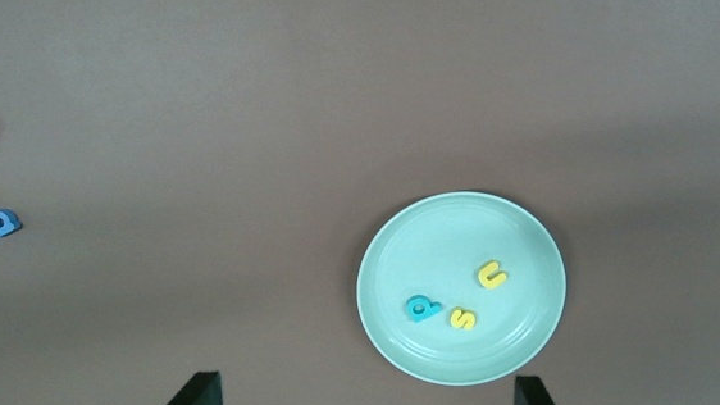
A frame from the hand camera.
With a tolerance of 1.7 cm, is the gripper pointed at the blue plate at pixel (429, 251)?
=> No
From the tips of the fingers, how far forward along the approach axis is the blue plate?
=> About 31.5 cm
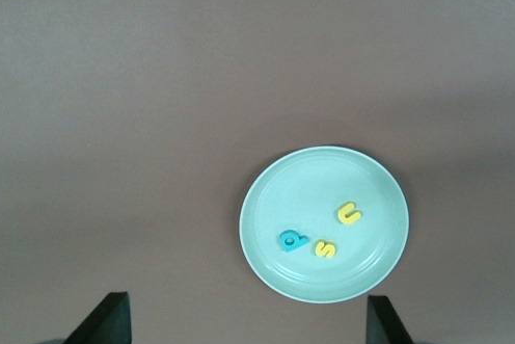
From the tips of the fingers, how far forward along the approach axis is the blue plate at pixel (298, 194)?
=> About 31.5 cm
